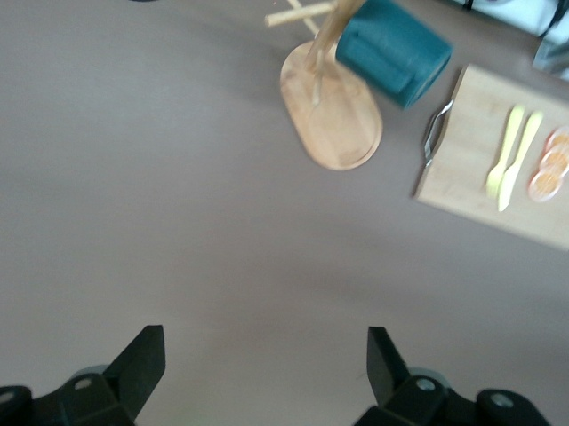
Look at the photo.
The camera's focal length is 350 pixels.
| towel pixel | Not found. |
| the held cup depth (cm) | Held cup not found. |
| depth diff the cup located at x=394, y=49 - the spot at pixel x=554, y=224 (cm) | -31.3 |
